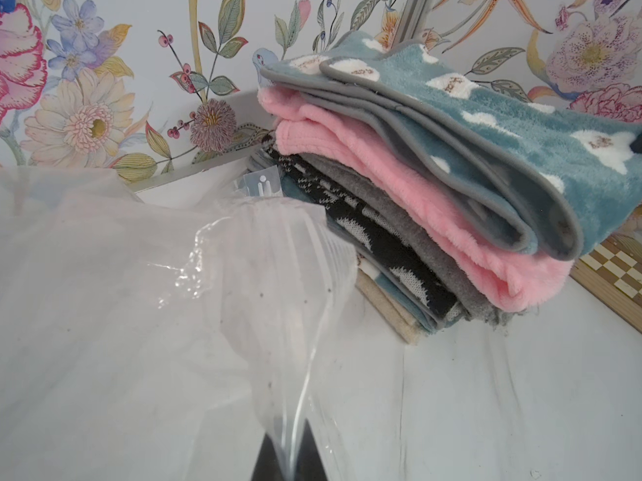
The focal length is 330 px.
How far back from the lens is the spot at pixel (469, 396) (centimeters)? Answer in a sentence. Relative to the camera, the spot at pixel (469, 396) sits at a depth of 36.2 centimeters.
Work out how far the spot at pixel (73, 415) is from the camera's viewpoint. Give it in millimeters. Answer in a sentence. The camera sees the spot at pixel (73, 415) at a depth of 247 millimeters.
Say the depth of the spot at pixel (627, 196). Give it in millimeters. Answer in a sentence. The spot at pixel (627, 196) sits 279 millimeters from the camera.
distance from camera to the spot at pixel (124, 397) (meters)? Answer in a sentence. The z-distance from the camera to the spot at pixel (124, 397) is 0.267 meters.
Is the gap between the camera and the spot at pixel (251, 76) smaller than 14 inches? no
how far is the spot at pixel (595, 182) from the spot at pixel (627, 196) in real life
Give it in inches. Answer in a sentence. The straight-line distance between the spot at pixel (627, 196) and the spot at pixel (595, 182) is 1.6 inches.
